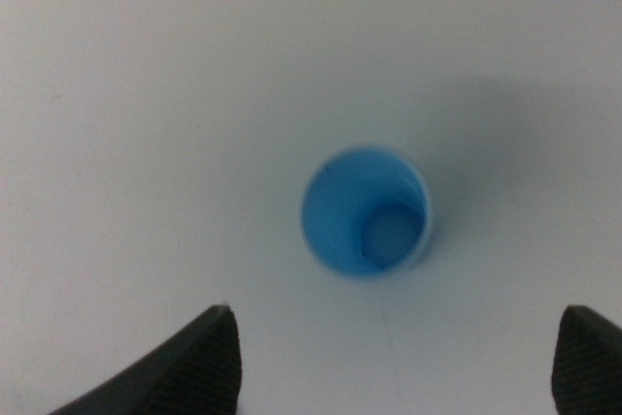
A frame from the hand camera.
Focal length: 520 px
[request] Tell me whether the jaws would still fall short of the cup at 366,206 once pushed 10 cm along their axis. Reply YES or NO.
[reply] YES
